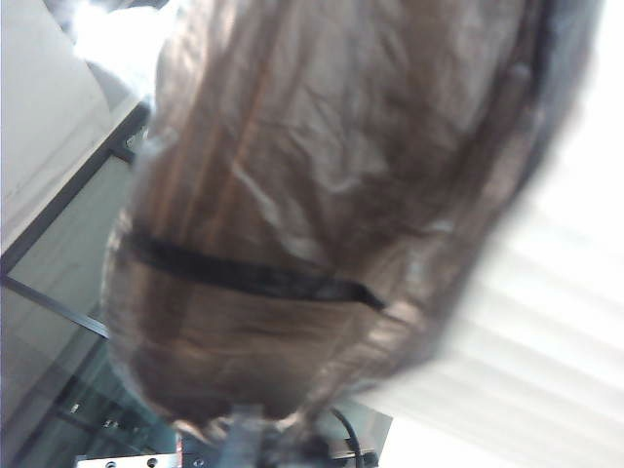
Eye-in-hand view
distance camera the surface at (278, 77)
6.9 cm.

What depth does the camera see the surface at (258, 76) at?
6.9 cm.

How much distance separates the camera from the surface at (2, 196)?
231.9 cm.

